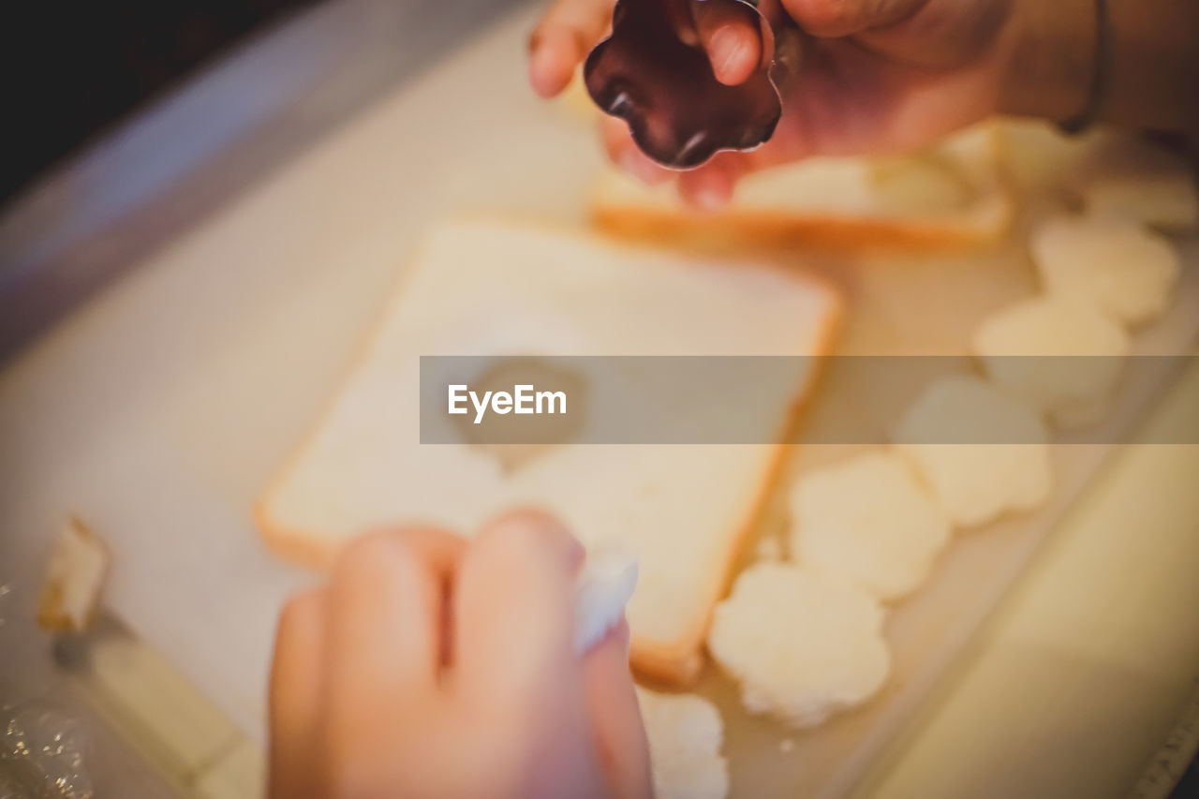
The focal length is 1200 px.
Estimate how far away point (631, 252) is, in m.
0.302
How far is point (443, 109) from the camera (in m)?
0.339
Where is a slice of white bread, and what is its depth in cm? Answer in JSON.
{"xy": [564, 480], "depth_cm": 26.5}
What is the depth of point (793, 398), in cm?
27.2
